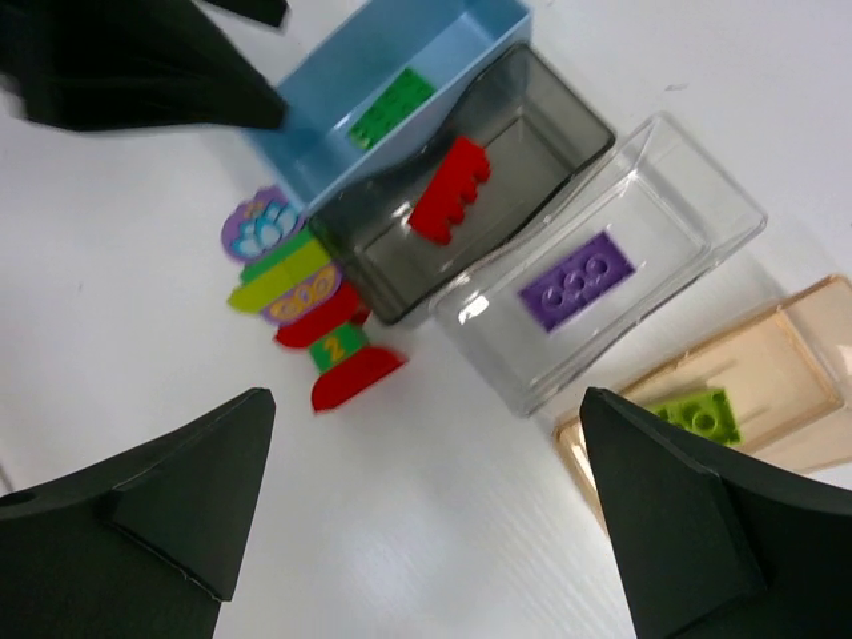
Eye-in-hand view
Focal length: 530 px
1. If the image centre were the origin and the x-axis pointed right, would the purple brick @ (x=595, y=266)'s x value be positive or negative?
positive
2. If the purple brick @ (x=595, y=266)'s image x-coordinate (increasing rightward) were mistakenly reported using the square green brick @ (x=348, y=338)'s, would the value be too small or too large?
too small
